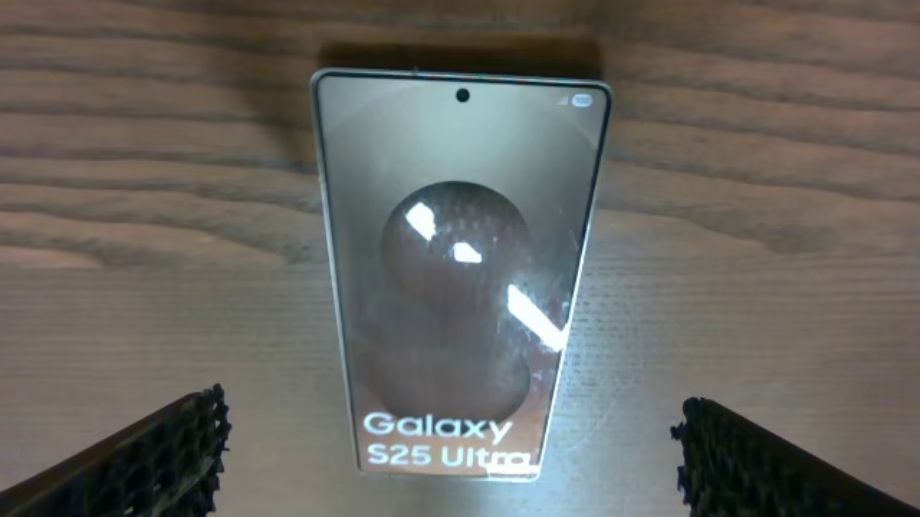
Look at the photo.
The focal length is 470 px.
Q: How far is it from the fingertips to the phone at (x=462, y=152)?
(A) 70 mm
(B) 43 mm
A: (A) 70 mm
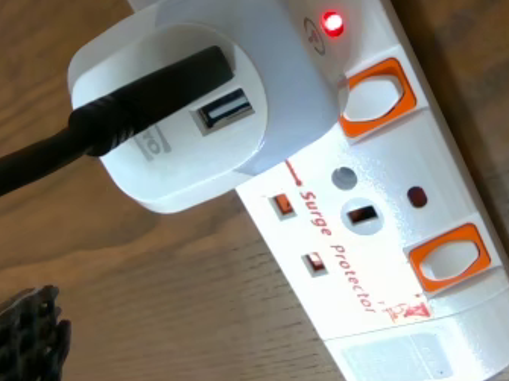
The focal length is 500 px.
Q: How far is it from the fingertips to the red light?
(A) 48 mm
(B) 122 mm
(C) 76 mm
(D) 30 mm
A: (C) 76 mm
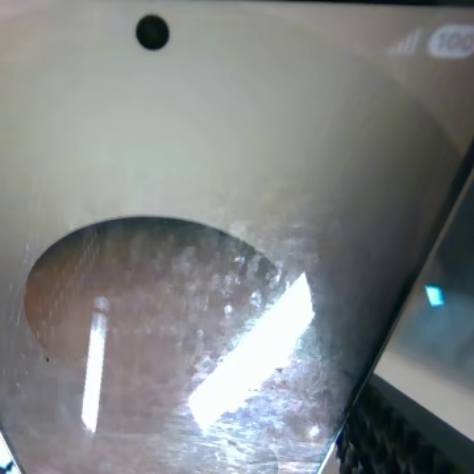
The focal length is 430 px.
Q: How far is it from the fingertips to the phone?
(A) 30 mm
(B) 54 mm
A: (B) 54 mm
